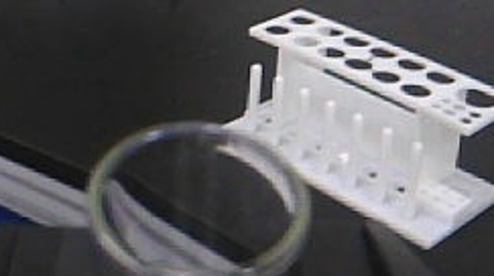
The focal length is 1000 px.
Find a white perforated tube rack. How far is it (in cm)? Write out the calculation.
Location: (362, 112)
Opposite edges: (335, 196), (402, 50)
Size in pixels = √((402 − 335)² + (196 − 50)²) = 161 px
Real size ≈ 13.1 cm
Depth = focal length × real size ÷ size in pixels = 1000 × 13.1 ÷ 161 = 81.4 cm
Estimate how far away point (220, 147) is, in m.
0.106
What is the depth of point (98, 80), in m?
0.963
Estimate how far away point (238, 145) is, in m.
0.105
